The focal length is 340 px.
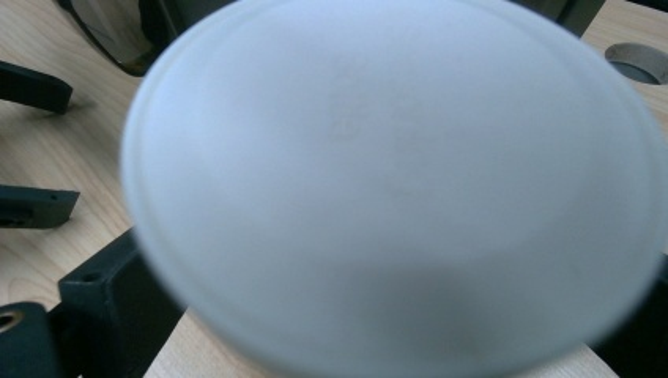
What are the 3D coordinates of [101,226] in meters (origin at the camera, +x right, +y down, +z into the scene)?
(-0.116, 0.019, 0.171)

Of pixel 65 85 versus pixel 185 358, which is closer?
pixel 185 358

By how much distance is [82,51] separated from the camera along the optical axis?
0.831 ft

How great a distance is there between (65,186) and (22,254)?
0.129ft

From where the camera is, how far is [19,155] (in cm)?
19.5

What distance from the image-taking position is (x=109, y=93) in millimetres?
226

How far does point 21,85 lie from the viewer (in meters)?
0.19

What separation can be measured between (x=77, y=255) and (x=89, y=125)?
9.1 centimetres

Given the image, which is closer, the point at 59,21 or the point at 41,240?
the point at 41,240

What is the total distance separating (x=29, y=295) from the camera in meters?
0.15

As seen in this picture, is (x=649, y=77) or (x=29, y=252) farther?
(x=649, y=77)

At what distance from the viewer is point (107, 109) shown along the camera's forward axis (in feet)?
0.71

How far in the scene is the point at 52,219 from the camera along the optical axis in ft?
0.52

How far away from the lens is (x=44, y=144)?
20.0 centimetres

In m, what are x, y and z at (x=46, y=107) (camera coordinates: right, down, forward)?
(-0.172, -0.049, 0.204)

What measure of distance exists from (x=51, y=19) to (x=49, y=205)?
0.22 meters

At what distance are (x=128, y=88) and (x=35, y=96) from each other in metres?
0.05
